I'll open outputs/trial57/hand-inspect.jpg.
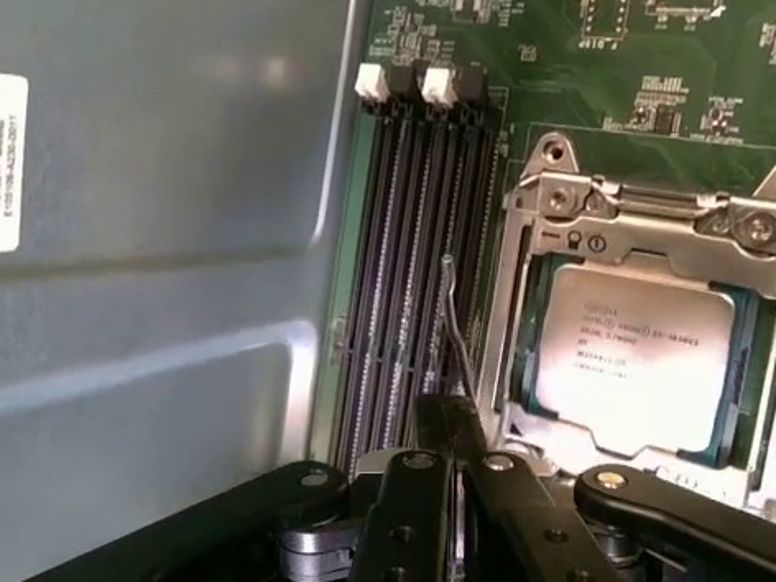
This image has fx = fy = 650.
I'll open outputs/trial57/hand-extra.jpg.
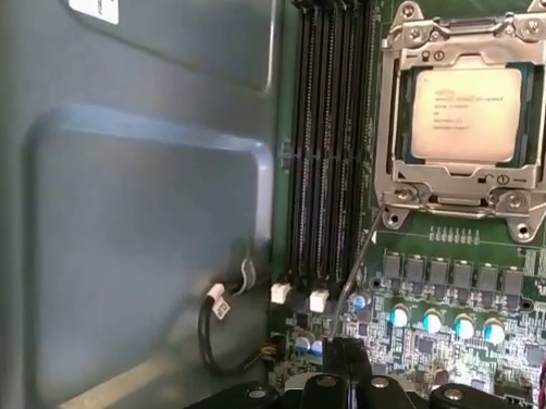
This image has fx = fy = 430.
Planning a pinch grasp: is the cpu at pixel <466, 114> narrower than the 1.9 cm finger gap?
no

